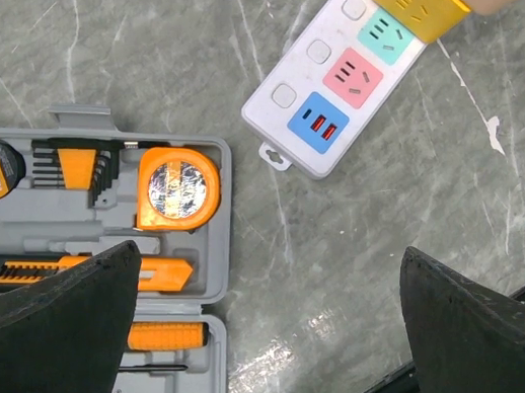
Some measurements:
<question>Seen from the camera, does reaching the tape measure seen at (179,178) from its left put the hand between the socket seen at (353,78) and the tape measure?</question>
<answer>no</answer>
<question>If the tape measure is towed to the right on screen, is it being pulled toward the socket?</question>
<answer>yes</answer>
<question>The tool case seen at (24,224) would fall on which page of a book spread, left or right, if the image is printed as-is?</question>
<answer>left</answer>
